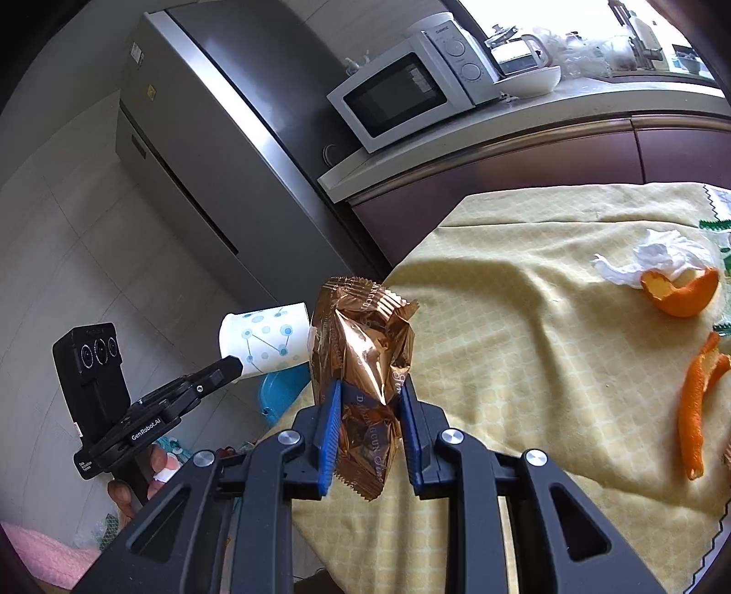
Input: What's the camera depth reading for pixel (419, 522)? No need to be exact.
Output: 0.13 m
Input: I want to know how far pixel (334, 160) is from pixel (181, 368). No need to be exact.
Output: 1.20 m
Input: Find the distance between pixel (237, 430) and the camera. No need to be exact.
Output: 1.36 m
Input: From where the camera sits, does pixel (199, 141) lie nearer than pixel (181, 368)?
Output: Yes
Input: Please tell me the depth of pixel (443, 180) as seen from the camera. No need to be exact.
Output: 0.53 m
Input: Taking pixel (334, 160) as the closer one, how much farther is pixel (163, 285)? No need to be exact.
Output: 0.40 m
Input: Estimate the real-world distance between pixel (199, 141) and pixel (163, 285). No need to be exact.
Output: 0.83 m
